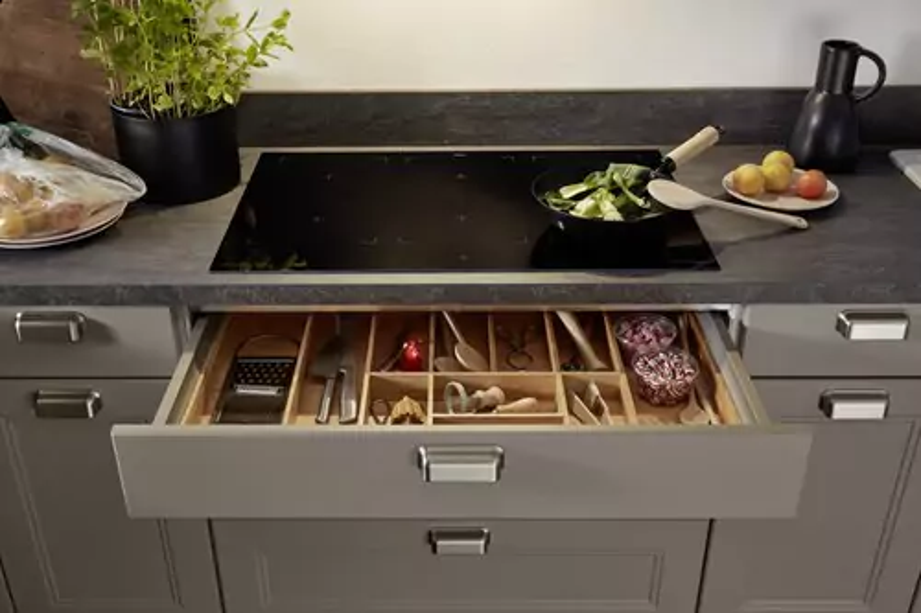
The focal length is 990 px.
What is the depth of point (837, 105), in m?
1.680
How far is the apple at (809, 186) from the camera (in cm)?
159.3
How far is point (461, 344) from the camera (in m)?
1.500
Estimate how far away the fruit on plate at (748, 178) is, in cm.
159.6
